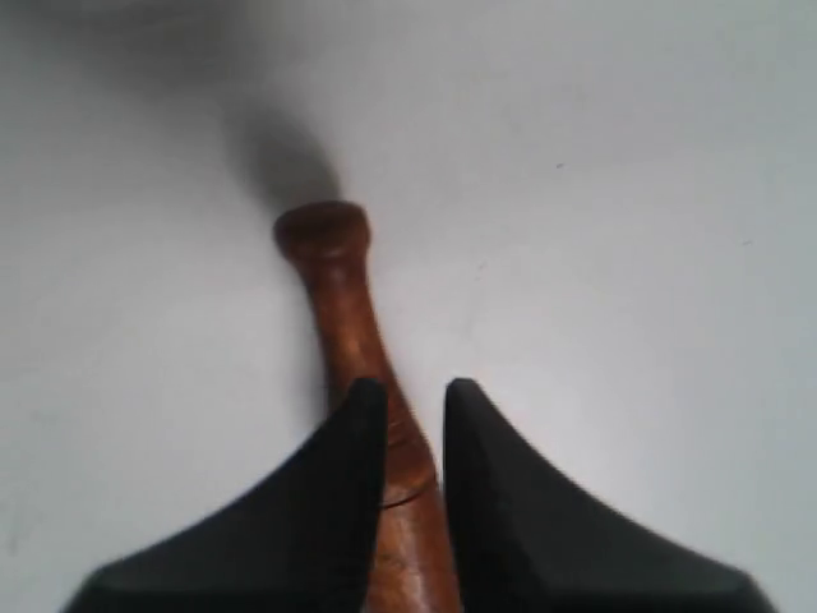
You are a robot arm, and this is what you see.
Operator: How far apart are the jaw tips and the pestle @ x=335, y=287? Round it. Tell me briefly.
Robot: The gap from the gripper tips to the pestle @ x=335, y=287 is around 5 cm.
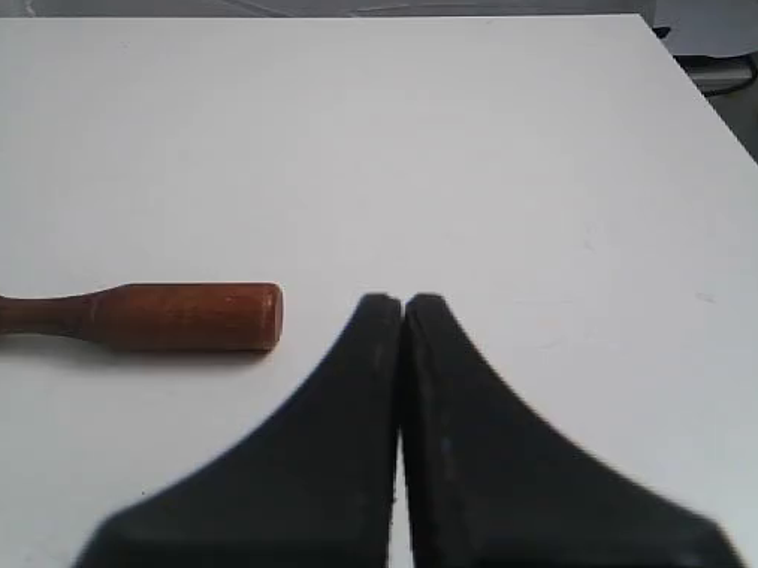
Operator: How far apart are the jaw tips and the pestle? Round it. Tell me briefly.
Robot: The gap from the gripper tips to the pestle is around 25 cm.
